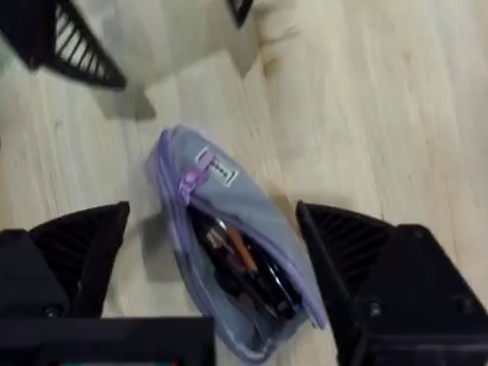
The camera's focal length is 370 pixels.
Input: How much length does the bag have?
(A) 36.2 inches
(B) 8.9 inches
(C) 18.0 inches
(D) 4.4 inches
Output: B
Input: depth from camera for the bag
(A) 12.1 inches
(B) 20.1 inches
Output: A
